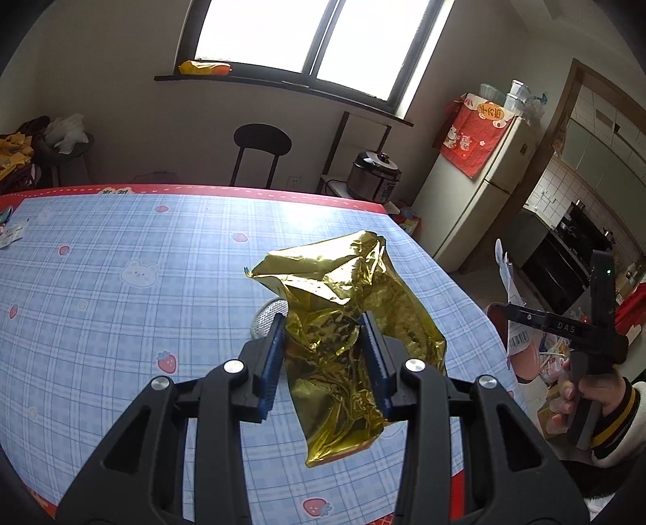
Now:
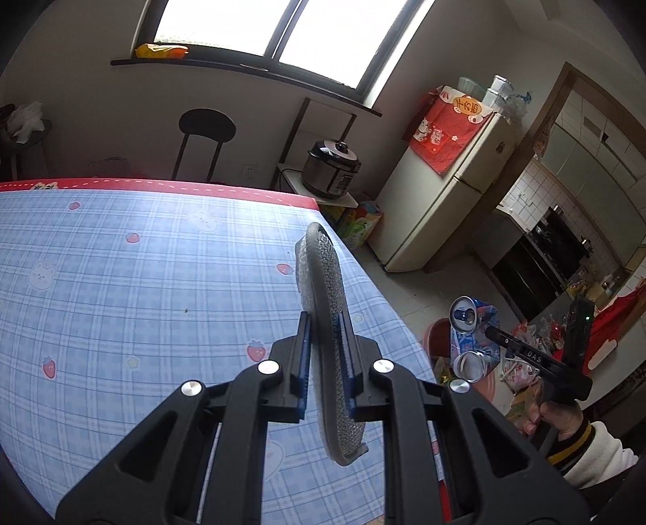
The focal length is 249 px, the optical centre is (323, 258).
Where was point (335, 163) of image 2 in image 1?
[379, 172]
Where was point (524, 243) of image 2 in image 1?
[550, 239]
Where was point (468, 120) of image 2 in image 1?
[493, 125]
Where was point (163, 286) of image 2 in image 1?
hidden
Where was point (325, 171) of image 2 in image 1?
[370, 180]
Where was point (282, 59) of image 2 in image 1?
[318, 76]
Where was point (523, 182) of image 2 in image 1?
[546, 180]
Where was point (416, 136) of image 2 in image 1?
[446, 143]
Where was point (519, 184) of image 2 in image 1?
[542, 182]
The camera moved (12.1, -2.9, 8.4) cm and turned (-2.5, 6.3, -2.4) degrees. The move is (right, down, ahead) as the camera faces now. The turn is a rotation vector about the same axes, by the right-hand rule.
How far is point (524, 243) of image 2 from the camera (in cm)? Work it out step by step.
Same point in image 1: (550, 239)
Lens distortion: too large to triangulate
Estimated depth ≈ 233.7 cm
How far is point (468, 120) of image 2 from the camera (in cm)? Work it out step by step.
Same point in image 1: (493, 125)
Lens distortion: too large to triangulate
Estimated depth ≈ 113.4 cm
